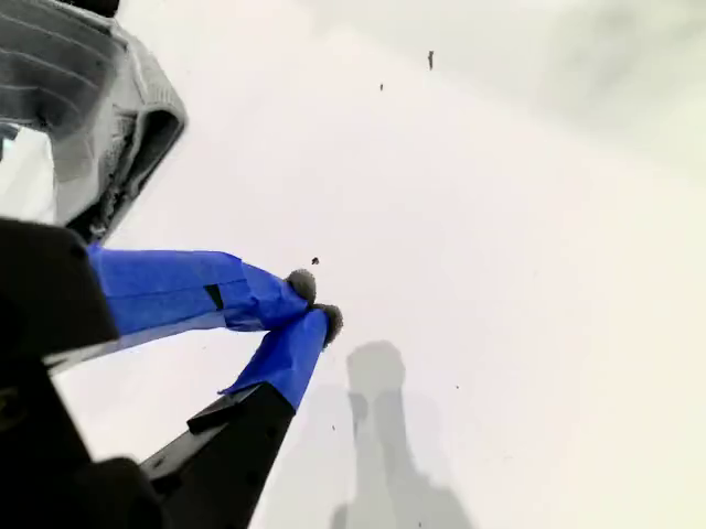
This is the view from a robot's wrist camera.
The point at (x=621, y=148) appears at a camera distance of 0.131 m.
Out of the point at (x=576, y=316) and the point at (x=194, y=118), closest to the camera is the point at (x=576, y=316).
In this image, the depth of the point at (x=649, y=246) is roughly 0.120 m.
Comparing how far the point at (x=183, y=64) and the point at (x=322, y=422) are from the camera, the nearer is the point at (x=322, y=422).
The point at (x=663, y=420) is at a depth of 0.107 m.
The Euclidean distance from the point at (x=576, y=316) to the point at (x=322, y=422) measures 0.086 m.
